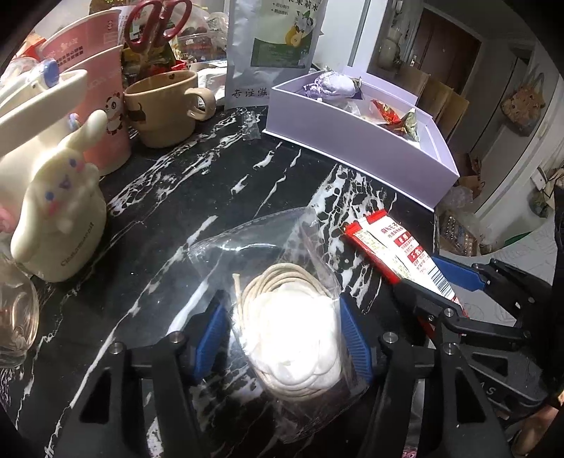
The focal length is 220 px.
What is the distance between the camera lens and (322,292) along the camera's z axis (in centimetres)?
11.3

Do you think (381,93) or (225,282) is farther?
(381,93)

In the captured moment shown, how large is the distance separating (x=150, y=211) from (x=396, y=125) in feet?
1.20

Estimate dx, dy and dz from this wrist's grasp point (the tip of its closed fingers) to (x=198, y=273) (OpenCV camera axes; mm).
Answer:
(-53, -12, 2)

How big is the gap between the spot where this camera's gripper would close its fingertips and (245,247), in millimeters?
36

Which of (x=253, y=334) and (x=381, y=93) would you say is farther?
(x=381, y=93)

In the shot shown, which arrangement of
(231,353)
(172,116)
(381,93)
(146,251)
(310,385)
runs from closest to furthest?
(310,385)
(231,353)
(146,251)
(172,116)
(381,93)

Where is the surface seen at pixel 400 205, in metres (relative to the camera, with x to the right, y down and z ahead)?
(0.126, -0.035, 0.202)

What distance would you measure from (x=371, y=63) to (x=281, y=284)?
634 millimetres

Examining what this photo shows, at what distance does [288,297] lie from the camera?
108 mm

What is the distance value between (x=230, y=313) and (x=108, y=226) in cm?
13.4

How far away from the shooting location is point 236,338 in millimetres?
104

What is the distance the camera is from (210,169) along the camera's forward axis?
0.624ft

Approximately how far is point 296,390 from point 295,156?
20.7cm

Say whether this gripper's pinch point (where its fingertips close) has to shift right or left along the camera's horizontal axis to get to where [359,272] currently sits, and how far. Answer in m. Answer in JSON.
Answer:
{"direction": "right", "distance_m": 0.058}

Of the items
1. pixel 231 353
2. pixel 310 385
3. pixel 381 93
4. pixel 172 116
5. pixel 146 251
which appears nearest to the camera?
pixel 310 385

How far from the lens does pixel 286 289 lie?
0.11 meters

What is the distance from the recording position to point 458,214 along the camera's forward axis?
44.07 inches

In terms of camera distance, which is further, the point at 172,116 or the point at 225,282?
the point at 172,116

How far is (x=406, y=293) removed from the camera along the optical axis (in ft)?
0.41

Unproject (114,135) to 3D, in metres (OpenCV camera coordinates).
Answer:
(-0.166, -0.103, 0.150)

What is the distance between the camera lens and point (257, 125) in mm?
246

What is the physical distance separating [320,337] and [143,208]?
16.6cm

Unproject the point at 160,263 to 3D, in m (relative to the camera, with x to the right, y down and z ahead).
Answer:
(-0.083, 0.017, 0.133)

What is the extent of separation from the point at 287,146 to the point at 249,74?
13.1 cm

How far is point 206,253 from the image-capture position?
13.4 cm

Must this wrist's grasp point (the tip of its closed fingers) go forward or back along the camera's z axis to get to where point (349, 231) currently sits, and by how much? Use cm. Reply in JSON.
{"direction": "forward", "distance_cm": 2.9}
